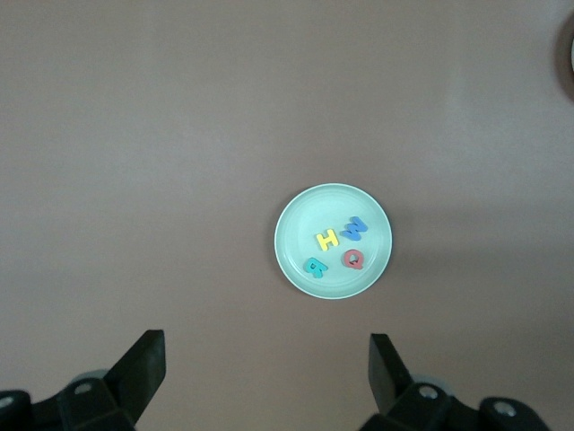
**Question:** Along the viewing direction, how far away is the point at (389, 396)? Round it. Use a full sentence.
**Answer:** The image puts the point at (389, 396) at a depth of 12 centimeters.

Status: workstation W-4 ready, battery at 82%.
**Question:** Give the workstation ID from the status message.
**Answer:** W-4

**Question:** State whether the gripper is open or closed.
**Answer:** open

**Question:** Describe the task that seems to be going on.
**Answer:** The gripper seems to be handling toy letters on a plate.

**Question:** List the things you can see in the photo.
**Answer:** round plate, four colourful letters, black gripper fingers, plain surface

